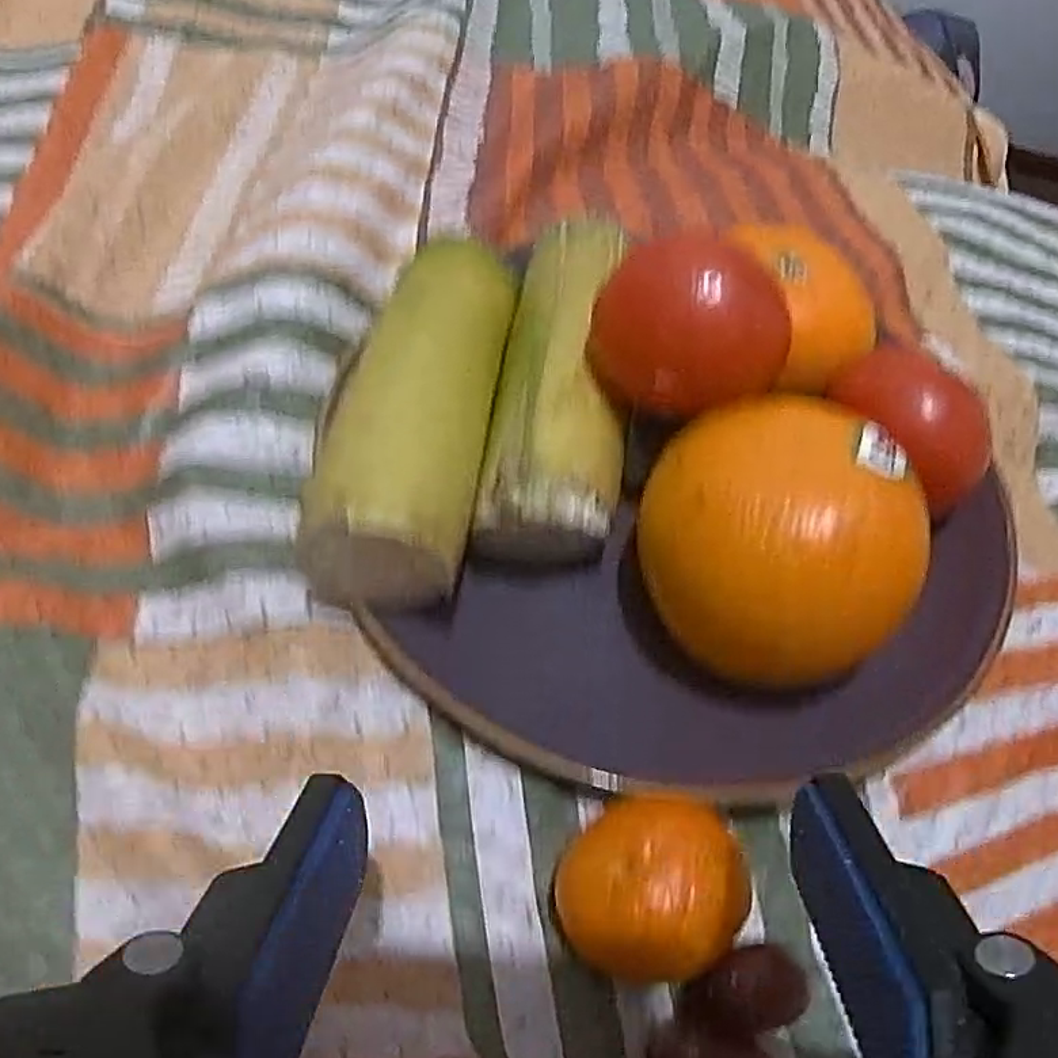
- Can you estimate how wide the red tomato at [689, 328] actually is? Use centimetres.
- ~4.8 centimetres
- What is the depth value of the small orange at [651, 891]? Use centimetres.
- ~14.1 centimetres
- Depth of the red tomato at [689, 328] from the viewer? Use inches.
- ~7.0 inches
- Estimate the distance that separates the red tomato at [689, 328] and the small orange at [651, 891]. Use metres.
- ~0.118 metres
